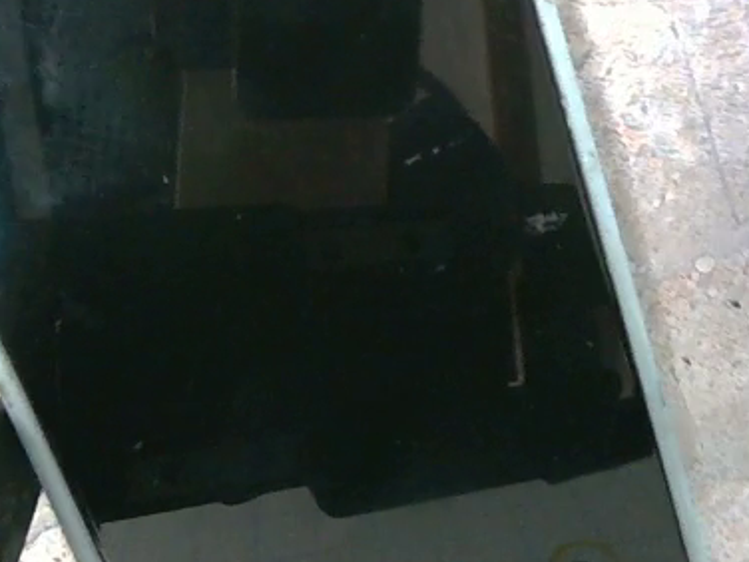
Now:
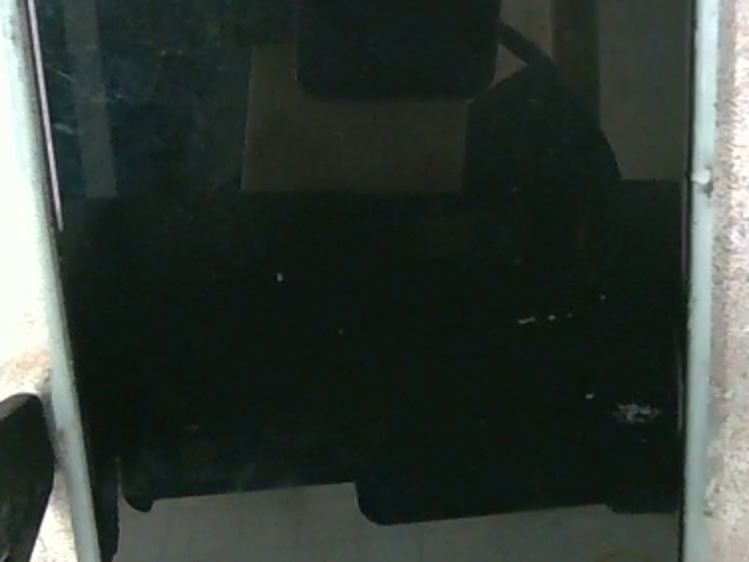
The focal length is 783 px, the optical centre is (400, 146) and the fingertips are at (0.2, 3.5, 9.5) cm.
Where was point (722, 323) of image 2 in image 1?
[631, 199]
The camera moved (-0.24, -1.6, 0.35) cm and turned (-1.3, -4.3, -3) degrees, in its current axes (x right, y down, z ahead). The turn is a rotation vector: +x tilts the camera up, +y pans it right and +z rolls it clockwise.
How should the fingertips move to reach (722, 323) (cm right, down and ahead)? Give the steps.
Match in image 1: (631, 199)
Lens distortion: small
Without the rotation = (631, 199) rotated by (1.3, 4.3, 3) degrees = (693, 196)
Shift in y = 196 − 323 = -127 px
Pixels from centre = 196 − 146 = 50 px
Depth = (focal length × move down − pixels from centre × move ahead) / shift = (783 × (-1.6) − 50 × 0.35) / (-127) = (-1252.8 − 17.5) / (-127) = -1270.3 / (-127) = 10.0 cm
Right of the camera = (x − centre x) × depth / focal length = (722 − 400) × 10.0 / 783 = 4.1 cm
Down from the camera = (y − centre y) × depth / focal length = (323 − 146) × 10.0 / 783 = 2.3 cm
From the fingertips = (right, down, depth) − fingertips = (4.1, 2.3, 10.0) − (0.2, 3.5, 9.5) = (3.9, -1.2, 0.5) cm
Between the fingers? maybe
